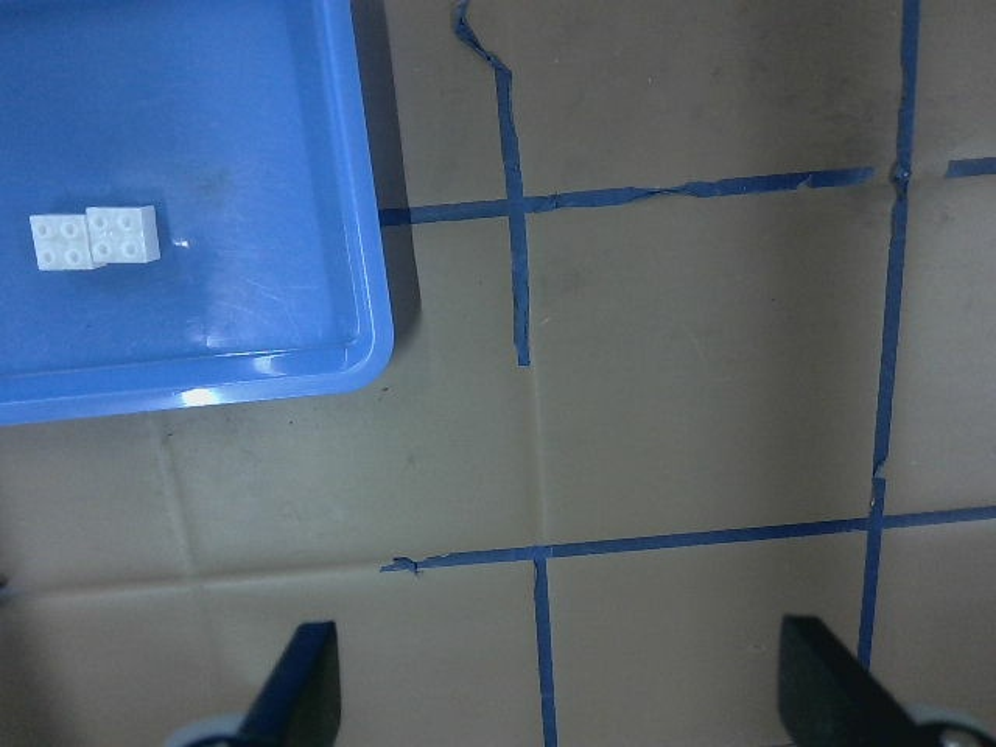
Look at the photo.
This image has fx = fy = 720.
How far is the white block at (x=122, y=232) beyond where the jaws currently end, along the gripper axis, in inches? about 10.8 in
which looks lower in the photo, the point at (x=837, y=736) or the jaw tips the point at (x=837, y=736)
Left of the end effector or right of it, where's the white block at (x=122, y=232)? left
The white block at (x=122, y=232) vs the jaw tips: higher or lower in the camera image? higher
